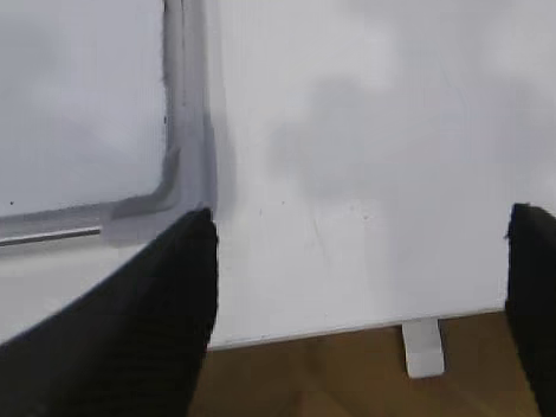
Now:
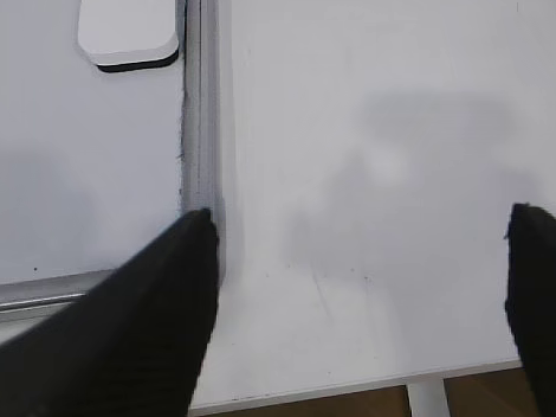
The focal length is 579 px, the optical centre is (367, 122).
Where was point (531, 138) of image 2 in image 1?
[548, 67]
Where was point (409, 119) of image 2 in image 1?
[416, 41]
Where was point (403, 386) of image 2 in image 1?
[398, 325]
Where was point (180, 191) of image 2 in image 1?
[165, 119]
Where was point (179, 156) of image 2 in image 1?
[161, 79]
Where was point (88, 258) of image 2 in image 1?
[66, 191]
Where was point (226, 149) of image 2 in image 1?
[213, 71]
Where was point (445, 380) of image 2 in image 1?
[439, 320]
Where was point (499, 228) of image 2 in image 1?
[507, 167]
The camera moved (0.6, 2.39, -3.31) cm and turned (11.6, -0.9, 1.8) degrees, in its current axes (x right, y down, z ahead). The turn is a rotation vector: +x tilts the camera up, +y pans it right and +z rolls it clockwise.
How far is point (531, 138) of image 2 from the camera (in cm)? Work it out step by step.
Match in image 1: (548, 67)
Lens distortion: small
With the camera's turn undone = (548, 67) rotated by (-11.6, 0.9, -1.8) degrees = (558, 179)
Disparity in y = 179 − 138 = 41 px
Pixels from centre = 179 − 122 = 57 px
Depth = (focal length × move down − pixels from centre × move ahead) ÷ disparity = (579 × 2.39 − 57 × (-3.31)) ÷ 41 = (1383.81 − (-188.67)) ÷ 41 = 1572.48 ÷ 41 = 38.4 cm
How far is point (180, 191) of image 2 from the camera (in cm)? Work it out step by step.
Match in image 1: (165, 119)
Lens distortion: small
With the camera's turn undone = (165, 119) rotated by (-11.6, 0.9, -1.8) degrees = (173, 244)
Disparity in y = 244 − 191 = 53 px
Pixels from centre = 244 − 122 = 122 px
Depth = (focal length × move down − pixels from centre × move ahead) ÷ disparity = (579 × 2.39 − 122 × (-3.31)) ÷ 53 = (1383.81 − (-403.82)) ÷ 53 = 1787.63 ÷ 53 = 33.7 cm
